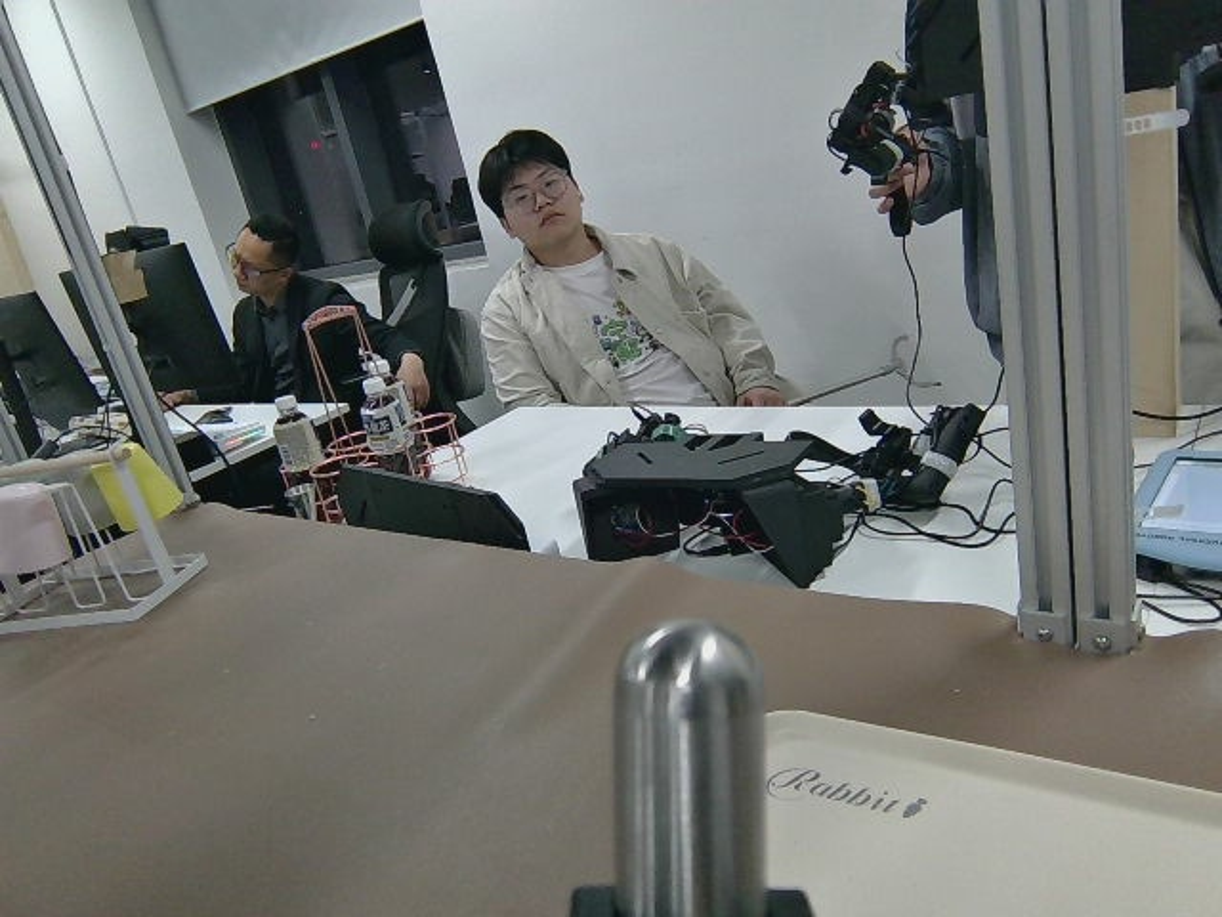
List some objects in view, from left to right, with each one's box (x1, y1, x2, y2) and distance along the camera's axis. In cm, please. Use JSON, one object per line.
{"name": "pink cloth", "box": [0, 483, 71, 575], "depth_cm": 93.9}
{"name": "white wire rack", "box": [0, 443, 206, 634], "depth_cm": 108.8}
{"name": "yellow cloth", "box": [90, 443, 183, 531], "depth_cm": 102.5}
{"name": "plastic water bottle", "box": [273, 394, 325, 487], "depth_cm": 131.8}
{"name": "black computer monitor", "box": [338, 466, 529, 550], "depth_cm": 111.1}
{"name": "plastic water bottle", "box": [361, 374, 412, 474], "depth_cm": 132.6}
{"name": "beige rectangular tray", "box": [766, 711, 1222, 917], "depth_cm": 47.2}
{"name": "light blue tablet device", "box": [1134, 449, 1222, 571], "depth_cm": 85.2}

